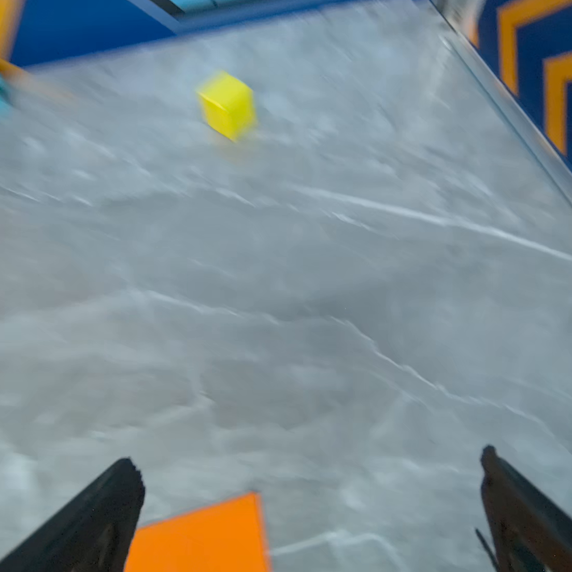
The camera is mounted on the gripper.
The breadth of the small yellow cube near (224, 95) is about 4.3 cm.
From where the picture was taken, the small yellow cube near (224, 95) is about 27.0 cm away.
